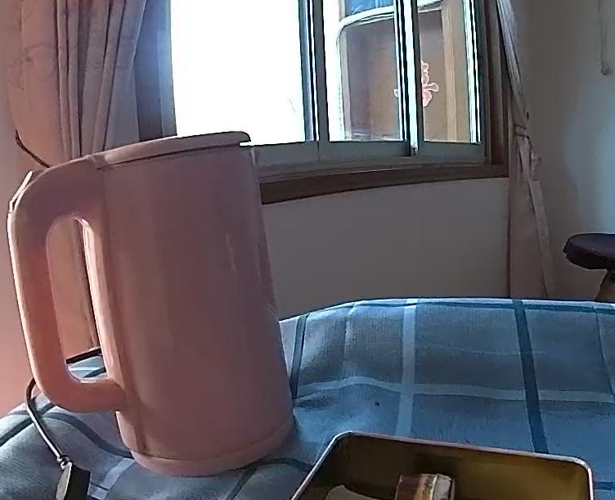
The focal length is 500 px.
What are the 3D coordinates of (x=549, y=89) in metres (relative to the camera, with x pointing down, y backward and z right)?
(-0.936, -2.415, 1.248)

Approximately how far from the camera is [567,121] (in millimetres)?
2382

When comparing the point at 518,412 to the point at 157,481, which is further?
the point at 518,412

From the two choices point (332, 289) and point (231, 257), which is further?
point (332, 289)

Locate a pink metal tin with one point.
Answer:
(581, 492)

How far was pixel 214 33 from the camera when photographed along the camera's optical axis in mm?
1276

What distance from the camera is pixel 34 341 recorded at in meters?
0.279

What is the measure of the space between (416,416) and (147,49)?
1.000 metres

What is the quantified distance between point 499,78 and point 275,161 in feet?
4.738

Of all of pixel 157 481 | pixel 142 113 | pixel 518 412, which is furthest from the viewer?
pixel 142 113

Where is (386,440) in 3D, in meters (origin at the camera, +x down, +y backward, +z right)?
(0.108, -0.271, 0.045)

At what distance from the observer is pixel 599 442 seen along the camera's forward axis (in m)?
0.307

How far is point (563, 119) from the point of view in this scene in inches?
94.17

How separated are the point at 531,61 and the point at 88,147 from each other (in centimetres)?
219.4

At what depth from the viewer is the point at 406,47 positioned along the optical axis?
1843 millimetres

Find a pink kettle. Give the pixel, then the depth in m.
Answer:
(179, 301), 0.314 m

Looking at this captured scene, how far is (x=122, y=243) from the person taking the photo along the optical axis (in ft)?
0.990

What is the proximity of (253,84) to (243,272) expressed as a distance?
3.866 feet

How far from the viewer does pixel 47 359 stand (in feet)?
0.931
